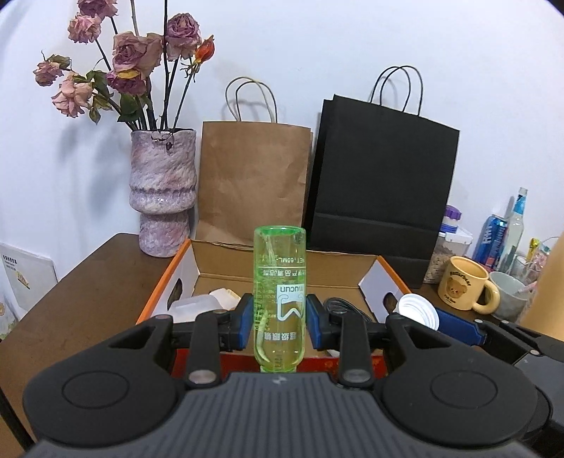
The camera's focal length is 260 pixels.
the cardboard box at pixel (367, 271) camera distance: 45.2 centimetres
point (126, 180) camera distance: 53.2 centimetres
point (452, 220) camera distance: 44.9 centimetres
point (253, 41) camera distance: 42.1 centimetres
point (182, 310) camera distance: 27.1 centimetres
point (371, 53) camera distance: 42.4 centimetres
